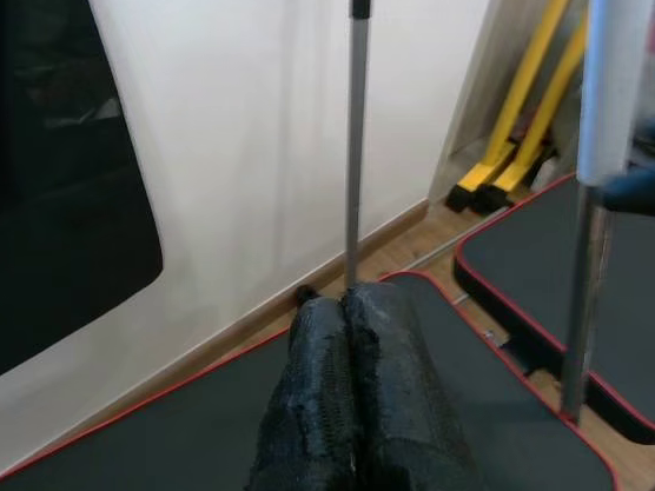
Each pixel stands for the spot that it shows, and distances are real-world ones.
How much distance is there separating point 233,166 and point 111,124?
0.780 feet

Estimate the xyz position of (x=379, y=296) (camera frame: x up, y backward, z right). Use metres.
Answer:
(-0.009, -0.084, 0.009)

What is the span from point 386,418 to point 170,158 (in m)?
0.549

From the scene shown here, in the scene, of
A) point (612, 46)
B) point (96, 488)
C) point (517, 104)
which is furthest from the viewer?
point (517, 104)

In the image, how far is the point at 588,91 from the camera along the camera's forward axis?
233 millimetres

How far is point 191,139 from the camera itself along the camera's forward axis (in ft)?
1.880

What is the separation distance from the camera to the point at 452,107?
0.965 metres

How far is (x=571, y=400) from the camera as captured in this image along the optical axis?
1.342 feet

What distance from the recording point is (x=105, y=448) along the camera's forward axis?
0.391m

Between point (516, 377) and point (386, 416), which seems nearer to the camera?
point (386, 416)

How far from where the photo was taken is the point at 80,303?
0.508 m

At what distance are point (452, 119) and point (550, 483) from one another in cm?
75.7

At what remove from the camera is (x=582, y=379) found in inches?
15.37

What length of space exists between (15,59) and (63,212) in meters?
0.142

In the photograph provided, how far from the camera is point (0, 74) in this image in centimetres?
35.1

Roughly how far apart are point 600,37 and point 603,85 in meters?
0.023

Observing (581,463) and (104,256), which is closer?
(581,463)

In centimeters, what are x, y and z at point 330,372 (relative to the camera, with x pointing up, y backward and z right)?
(-1.9, -7.0, 0.0)

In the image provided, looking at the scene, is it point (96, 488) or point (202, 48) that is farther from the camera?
point (202, 48)

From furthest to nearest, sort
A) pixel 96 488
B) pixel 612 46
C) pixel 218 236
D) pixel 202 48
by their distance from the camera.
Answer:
pixel 218 236, pixel 202 48, pixel 96 488, pixel 612 46

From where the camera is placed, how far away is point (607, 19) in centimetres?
20.6

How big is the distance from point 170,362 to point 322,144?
46.2cm

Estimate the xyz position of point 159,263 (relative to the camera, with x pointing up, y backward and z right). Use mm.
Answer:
(-21, -575, -203)
